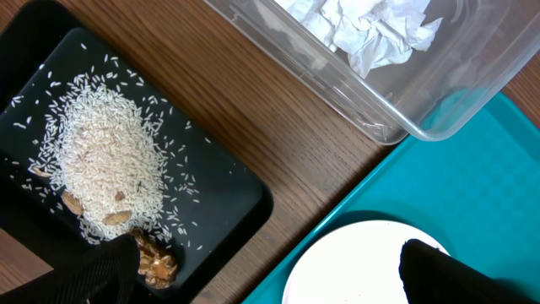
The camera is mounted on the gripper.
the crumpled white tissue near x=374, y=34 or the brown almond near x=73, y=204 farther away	The brown almond.
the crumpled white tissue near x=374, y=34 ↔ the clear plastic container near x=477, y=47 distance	11.4 centimetres.
